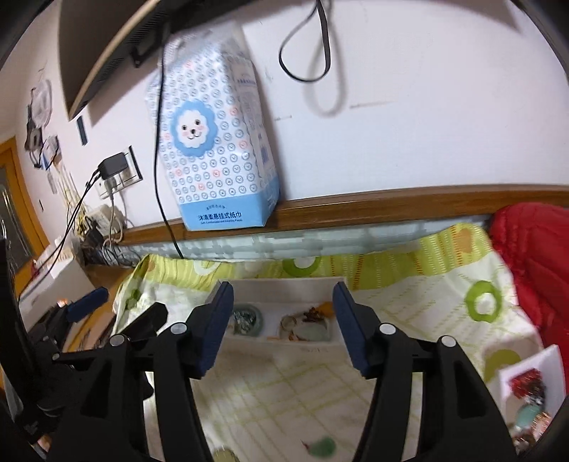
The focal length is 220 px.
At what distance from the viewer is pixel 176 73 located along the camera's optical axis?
0.672ft

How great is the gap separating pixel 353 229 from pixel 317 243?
0.07 metres

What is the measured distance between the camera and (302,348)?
0.19 metres

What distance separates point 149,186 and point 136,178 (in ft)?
0.14

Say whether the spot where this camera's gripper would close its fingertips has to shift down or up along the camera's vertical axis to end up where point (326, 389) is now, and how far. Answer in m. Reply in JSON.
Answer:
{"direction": "down", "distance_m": 0.121}

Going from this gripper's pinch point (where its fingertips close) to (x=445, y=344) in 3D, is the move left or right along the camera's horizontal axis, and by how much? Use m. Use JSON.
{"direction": "right", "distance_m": 0.058}

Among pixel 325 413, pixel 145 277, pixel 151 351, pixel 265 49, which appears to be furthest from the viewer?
pixel 145 277

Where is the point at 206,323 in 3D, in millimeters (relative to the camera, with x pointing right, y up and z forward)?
(-31, -37, 79)

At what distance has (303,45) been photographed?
224 mm

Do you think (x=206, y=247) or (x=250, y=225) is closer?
(x=250, y=225)

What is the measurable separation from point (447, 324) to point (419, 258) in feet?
0.35

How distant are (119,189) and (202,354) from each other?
59.4 cm

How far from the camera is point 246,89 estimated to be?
9.32 inches

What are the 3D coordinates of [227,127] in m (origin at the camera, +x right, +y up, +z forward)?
(-0.067, 0.127, 0.235)

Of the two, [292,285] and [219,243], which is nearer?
[292,285]

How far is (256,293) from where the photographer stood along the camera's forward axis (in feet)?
0.99

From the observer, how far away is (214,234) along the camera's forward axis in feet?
1.27

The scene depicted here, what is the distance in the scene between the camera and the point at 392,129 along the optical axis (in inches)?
10.11

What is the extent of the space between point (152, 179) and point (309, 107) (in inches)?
14.38

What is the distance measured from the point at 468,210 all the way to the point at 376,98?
0.21 meters

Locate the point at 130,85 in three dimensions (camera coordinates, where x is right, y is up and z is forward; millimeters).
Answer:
(-327, 317, 301)

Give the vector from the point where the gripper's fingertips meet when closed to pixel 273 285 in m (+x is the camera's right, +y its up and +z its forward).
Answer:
(-0.013, -0.035, 0.158)

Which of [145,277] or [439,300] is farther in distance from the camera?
[145,277]

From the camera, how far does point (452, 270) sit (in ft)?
0.74

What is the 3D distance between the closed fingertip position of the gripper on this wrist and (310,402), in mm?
139

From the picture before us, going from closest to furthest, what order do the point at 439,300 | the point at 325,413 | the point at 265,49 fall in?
the point at 325,413 → the point at 439,300 → the point at 265,49

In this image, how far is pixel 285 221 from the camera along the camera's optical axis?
13.14 inches
